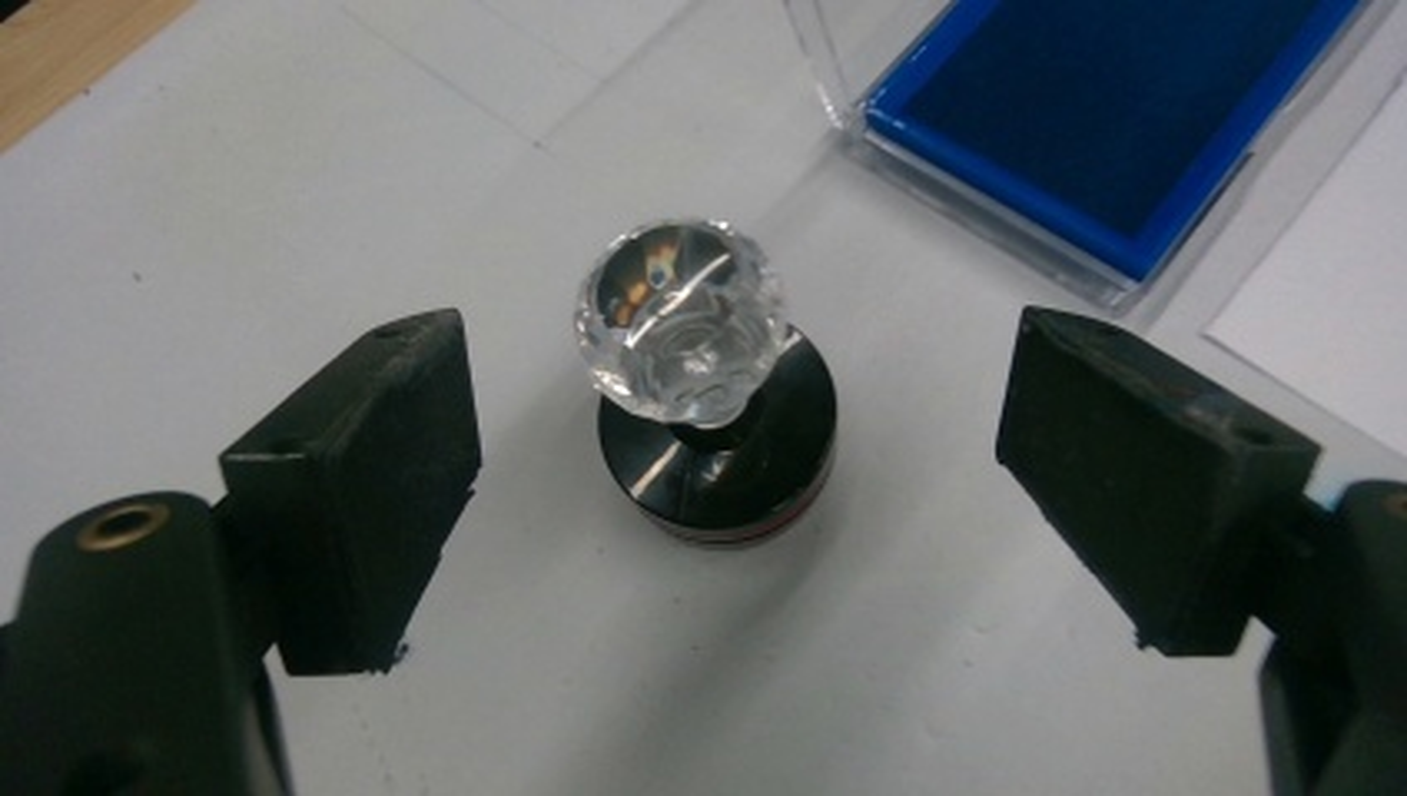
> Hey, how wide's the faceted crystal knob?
1.2 inches
